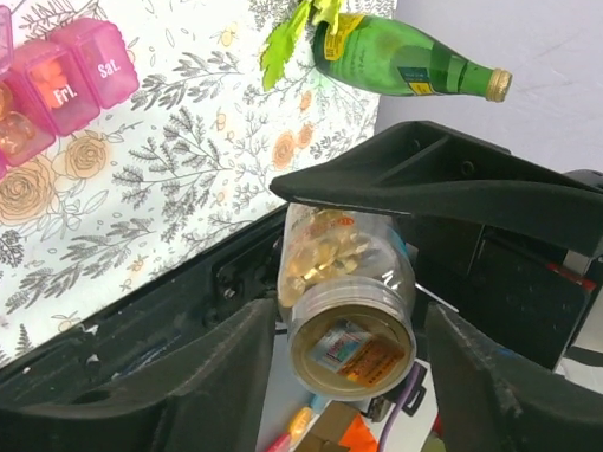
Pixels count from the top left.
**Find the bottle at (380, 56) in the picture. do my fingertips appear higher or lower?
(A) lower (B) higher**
A

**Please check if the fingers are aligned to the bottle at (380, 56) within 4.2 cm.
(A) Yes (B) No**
B

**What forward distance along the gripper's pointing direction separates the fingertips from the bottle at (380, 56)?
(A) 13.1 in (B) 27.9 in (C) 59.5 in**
A

